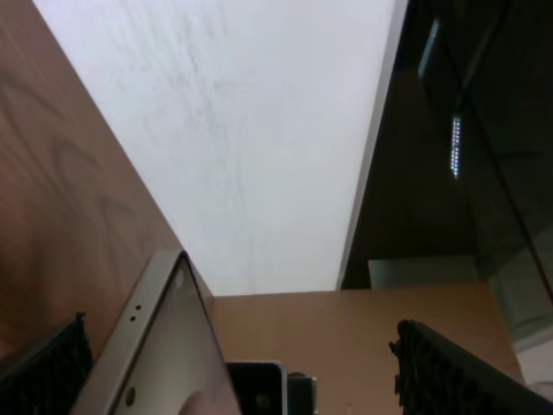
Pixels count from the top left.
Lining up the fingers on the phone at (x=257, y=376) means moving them 0.003 m to the right and 0.115 m down.
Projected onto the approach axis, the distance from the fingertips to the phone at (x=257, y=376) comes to 0.085 m.
